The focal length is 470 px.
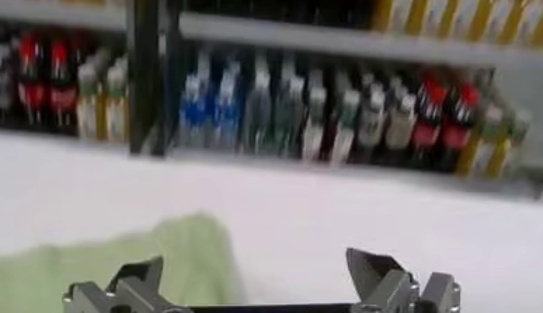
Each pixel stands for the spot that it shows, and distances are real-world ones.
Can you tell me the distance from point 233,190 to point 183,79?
0.818 metres

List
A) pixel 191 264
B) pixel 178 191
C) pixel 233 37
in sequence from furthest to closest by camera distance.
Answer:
pixel 233 37, pixel 178 191, pixel 191 264

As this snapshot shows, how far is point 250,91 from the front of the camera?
1.093 meters

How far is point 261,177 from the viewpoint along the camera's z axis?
1.223 feet

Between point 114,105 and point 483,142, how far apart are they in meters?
0.883

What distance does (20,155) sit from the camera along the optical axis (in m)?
0.356

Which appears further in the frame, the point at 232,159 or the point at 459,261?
the point at 232,159

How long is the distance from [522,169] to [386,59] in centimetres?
44.2

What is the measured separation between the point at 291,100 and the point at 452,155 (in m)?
0.415

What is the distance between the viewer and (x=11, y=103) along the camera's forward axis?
109.0cm

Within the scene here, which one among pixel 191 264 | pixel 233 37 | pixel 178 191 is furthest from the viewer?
pixel 233 37

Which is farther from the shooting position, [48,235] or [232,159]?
[232,159]

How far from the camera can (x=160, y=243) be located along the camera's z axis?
0.961 feet

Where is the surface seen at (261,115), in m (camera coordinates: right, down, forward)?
(-0.025, -0.096, 1.107)

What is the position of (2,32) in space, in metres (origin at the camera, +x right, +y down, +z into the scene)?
(-0.713, -0.326, 1.192)

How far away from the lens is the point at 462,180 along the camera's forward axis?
116.8 cm

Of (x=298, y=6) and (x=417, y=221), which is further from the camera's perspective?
(x=298, y=6)

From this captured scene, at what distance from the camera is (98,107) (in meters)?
1.087

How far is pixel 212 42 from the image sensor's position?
4.124ft

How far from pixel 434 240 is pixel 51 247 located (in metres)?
0.255

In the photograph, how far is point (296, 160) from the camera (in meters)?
1.153

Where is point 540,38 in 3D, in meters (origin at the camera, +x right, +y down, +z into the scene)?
(0.591, -0.258, 1.054)

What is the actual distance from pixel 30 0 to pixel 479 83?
1101 millimetres
